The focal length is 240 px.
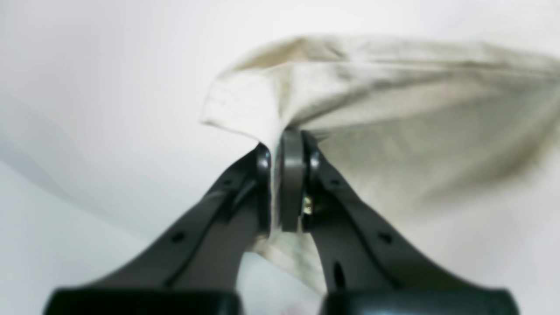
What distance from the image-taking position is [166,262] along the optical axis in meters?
0.055

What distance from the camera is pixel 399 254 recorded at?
5.8 cm

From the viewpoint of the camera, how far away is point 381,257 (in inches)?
2.21

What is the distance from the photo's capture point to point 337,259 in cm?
7.8

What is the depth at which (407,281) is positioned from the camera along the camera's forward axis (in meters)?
0.050

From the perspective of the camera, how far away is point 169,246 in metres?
0.059
